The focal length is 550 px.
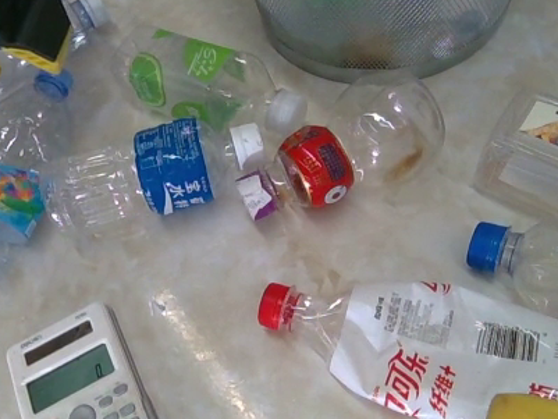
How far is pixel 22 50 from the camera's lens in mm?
363

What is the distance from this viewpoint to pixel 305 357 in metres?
0.351

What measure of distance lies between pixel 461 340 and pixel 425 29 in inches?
8.70

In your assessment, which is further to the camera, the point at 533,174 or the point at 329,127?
the point at 329,127

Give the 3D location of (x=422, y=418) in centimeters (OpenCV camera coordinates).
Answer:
(7.7, 11.3, 30.5)

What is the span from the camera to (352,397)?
1.101ft

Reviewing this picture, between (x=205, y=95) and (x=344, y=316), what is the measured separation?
0.639 ft

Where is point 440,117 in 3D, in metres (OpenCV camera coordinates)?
(0.106, -0.061, 0.378)

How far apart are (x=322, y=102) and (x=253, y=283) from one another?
16.6cm

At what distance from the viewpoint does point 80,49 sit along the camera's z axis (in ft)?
1.730

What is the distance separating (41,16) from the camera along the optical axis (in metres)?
0.367

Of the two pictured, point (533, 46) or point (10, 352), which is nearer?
point (10, 352)

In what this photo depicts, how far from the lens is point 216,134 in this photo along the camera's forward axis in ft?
1.286

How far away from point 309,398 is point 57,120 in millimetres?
303

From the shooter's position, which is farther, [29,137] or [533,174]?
[29,137]

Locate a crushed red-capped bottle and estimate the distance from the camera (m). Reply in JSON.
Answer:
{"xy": [436, 343], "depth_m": 0.324}

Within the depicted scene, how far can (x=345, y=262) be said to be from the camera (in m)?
0.381

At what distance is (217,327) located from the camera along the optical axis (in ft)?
1.203
